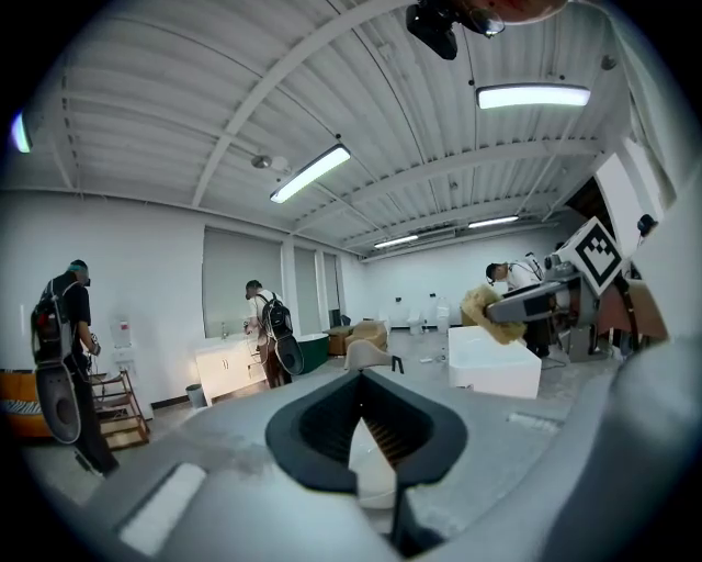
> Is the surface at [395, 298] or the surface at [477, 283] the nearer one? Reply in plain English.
The surface at [477, 283] is in front.
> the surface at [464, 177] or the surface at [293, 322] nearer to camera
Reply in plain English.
That's the surface at [464, 177].
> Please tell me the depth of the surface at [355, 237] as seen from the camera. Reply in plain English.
Maybe 4.14 m.
